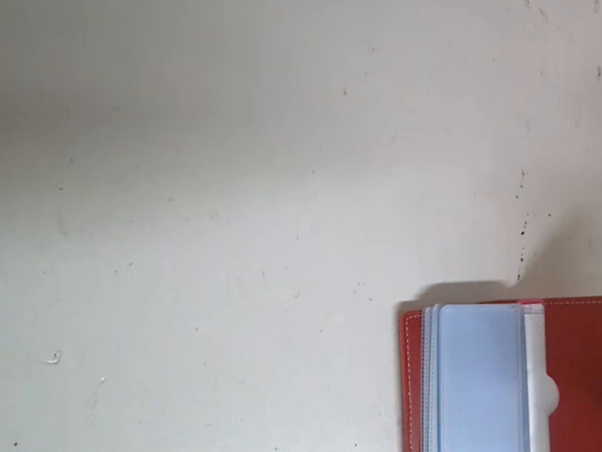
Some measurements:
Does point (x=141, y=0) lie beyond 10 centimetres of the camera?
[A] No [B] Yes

[B]

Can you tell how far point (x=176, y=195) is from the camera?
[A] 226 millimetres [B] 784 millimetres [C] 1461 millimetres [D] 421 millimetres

[A]

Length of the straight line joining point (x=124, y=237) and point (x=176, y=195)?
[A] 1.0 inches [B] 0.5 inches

[A]

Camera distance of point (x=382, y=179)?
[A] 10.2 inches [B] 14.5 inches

[A]

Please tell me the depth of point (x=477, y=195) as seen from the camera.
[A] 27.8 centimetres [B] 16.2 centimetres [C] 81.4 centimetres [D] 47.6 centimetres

[A]

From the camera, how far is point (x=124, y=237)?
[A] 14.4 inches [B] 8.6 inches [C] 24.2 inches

[B]

